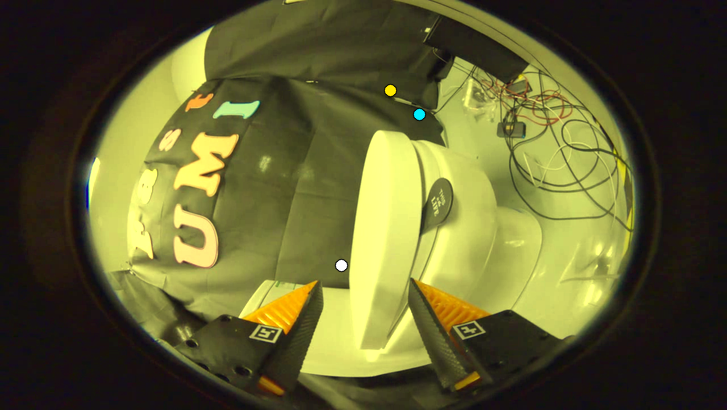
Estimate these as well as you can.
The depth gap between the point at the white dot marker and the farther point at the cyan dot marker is 22.1 centimetres.
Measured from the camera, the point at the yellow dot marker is 81.3 centimetres away.
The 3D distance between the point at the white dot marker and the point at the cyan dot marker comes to 98.3 centimetres.
